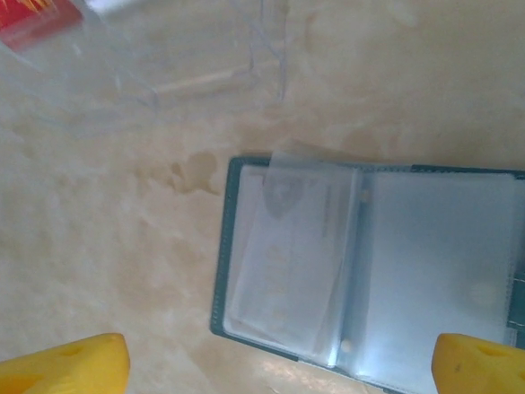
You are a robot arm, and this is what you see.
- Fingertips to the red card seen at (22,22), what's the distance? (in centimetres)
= 25.5
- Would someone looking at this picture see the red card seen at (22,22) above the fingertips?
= yes
